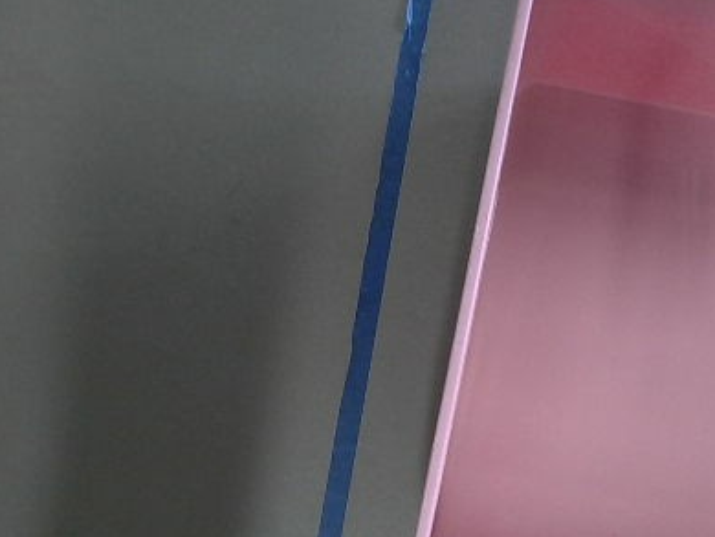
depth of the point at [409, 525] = 14.3 in.
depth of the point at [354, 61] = 14.7 in.
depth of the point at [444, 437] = 10.3 in.
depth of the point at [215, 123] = 14.8 in.
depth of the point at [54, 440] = 14.8 in.
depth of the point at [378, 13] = 14.7 in.
